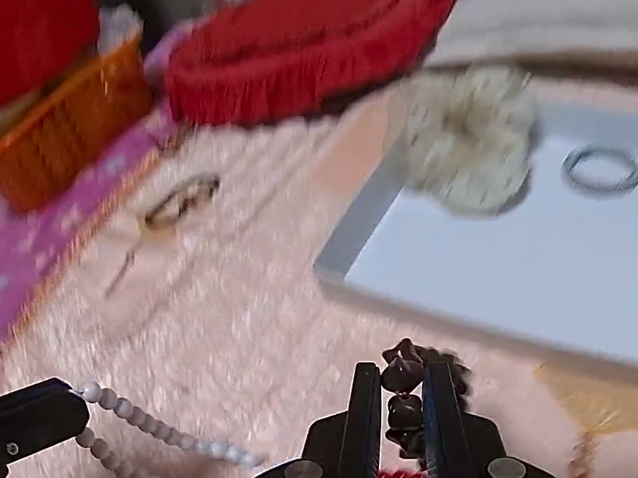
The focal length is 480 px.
### For a grab at the centre of this view, which way would the grab be too far relative to the cream pillow near (612,16), left or right?
left

### Is the cream scrunchie neither right of the centre nor in the exact middle of the photo?
no

